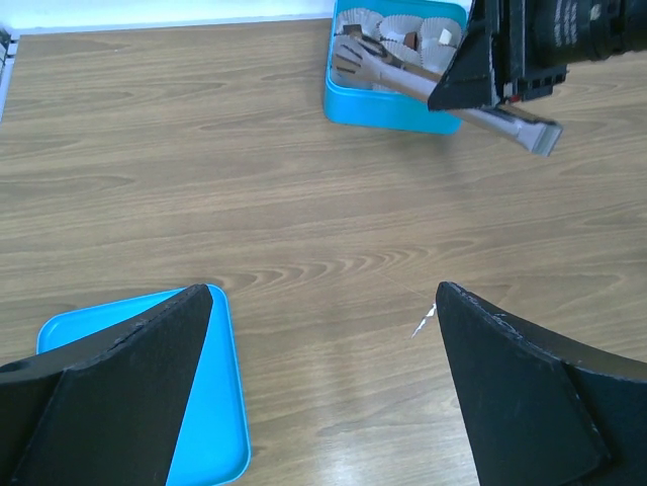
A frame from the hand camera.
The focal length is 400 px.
I'd like the distance from the camera to point <556, 351>.
[A] 8.1 cm [B] 3.8 cm [C] 17.1 cm [D] 1.8 cm

[A] 8.1 cm

Distance between point <540, 422> and point <343, 432> please
[A] 15.1 cm [B] 33.0 cm

[B] 33.0 cm

Find the distance between point <403, 133> and the camera.
[A] 23.8 cm [B] 52.1 cm

[B] 52.1 cm

From the camera, how far is point <563, 395>?
[A] 19.8 cm [B] 11.8 cm [C] 7.1 cm [D] 4.3 cm

[C] 7.1 cm

Hey, which is nearer the camera, point <280, 145> or point <227, 379>?
[A] point <227, 379> [B] point <280, 145>

[A] point <227, 379>

For this image, is point <540, 422> less than 20 cm away from the camera?
[A] No [B] Yes

[B] Yes

Compute the depth of point <343, 432> in camera coordinates.
[A] 24.3 cm [B] 37.6 cm

[B] 37.6 cm

